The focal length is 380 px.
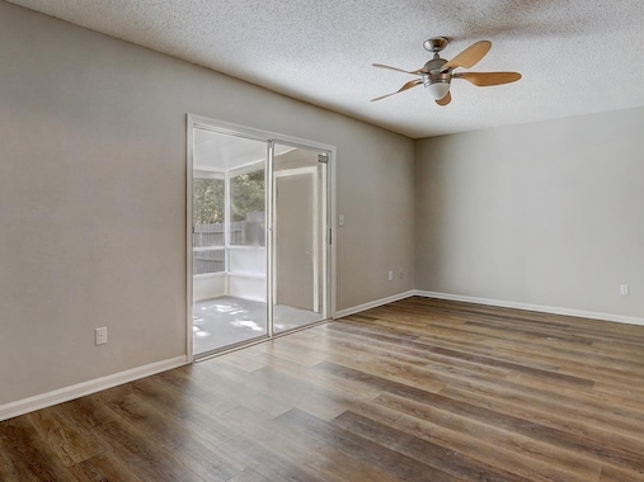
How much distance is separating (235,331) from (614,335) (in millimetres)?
4058

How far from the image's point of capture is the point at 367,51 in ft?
9.89

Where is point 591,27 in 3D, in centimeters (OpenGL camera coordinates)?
(188, 150, -255)

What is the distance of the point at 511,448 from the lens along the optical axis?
203 centimetres

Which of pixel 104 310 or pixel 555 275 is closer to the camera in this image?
pixel 104 310

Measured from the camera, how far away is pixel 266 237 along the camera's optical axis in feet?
13.6

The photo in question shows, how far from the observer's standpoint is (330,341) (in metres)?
3.93

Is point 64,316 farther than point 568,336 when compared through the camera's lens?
No

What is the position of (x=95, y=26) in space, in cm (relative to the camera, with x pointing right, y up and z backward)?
(-160, 153, -272)

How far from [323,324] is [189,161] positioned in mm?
2433

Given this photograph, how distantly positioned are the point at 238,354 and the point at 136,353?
87 cm

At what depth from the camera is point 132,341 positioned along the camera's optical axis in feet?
9.97

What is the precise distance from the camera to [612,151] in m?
4.49

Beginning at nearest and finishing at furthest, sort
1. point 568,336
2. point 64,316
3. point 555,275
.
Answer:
point 64,316
point 568,336
point 555,275

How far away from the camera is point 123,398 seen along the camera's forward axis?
271 centimetres

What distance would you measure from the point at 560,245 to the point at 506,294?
1001 mm

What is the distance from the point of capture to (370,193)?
5.37 m

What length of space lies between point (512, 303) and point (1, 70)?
587 centimetres

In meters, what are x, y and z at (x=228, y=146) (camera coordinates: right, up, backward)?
(-1.01, 1.02, -4.12)

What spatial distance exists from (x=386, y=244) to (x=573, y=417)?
11.7 ft

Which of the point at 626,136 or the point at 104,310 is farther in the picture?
the point at 626,136

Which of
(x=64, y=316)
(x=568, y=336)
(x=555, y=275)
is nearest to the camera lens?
(x=64, y=316)

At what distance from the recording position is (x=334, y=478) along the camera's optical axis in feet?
6.03
